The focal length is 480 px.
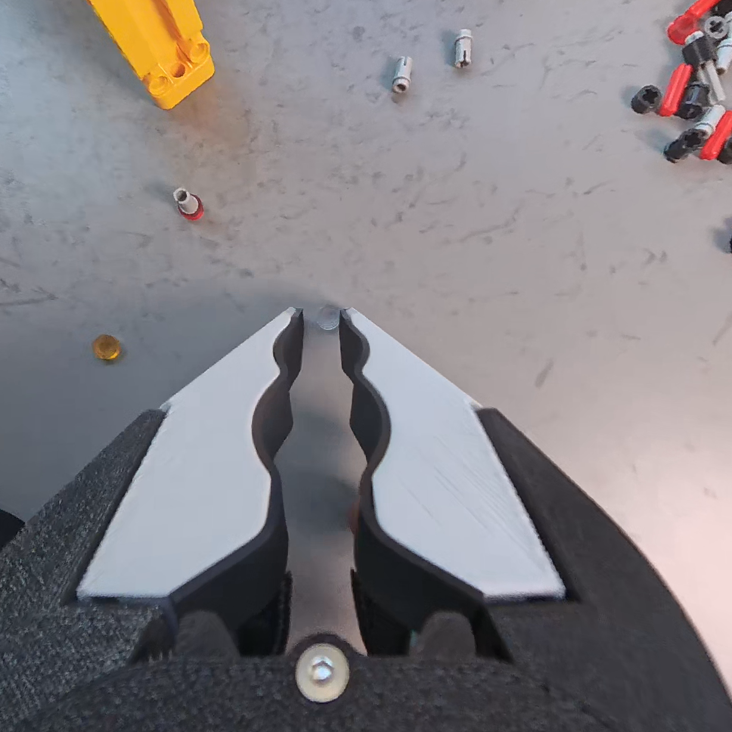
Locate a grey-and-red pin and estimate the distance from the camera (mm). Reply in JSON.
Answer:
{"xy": [188, 203], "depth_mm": 146}

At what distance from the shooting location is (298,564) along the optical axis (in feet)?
0.497

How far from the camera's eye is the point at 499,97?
162mm

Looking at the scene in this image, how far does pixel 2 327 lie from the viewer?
0.148 metres

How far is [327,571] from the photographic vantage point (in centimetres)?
15.2

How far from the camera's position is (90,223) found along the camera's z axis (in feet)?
0.497

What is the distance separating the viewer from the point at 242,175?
15.6cm

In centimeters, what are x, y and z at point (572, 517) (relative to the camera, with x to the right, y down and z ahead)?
(3.1, 2.3, 7.7)

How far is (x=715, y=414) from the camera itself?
16.2 centimetres

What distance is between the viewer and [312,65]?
0.158 m

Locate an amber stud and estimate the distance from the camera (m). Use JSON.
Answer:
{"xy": [106, 347], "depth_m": 0.149}

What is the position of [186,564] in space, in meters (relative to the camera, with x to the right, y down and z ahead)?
(-0.025, 0.027, 0.065)
